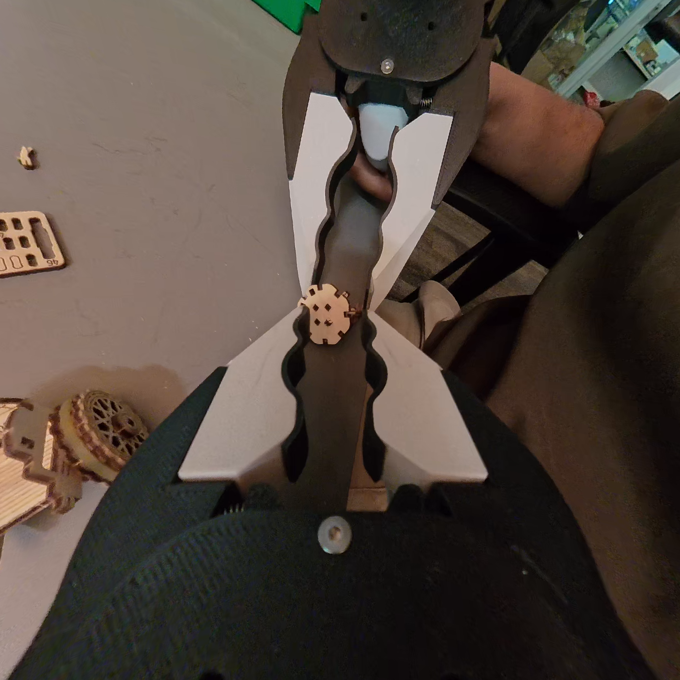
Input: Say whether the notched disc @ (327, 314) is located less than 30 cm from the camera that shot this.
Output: yes
